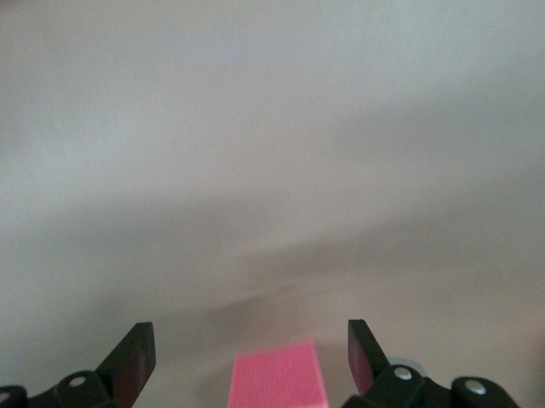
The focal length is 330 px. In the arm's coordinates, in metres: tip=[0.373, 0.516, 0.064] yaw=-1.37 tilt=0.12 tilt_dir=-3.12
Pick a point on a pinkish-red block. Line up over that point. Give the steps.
Pinkish-red block: pixel (281, 377)
Spot straight below the gripper: (260, 268)
Error right in the image ≈ 0.014 m
Error up in the image ≈ -0.042 m
Image right, in the arm's axes = (cos(yaw), sin(yaw)) = (cos(-1.37), sin(-1.37)) = (0.199, -0.980)
Image up, in the arm's axes = (-sin(yaw), cos(yaw)) = (0.980, 0.199)
Move = error right × image right + error up × image up = 0.014 × (0.199, -0.980) + (-0.042) × (0.980, 0.199) = (-0.038, -0.022) m
New position = tip + move = (0.373, 0.516) + (-0.038, -0.022) = (0.335, 0.494) m
Distance to move = √((-0.038)² + (-0.022)²) = 0.044 m
Lined up to begin with (within 0.02 m)? 0.044 ≥ 0.02, so no
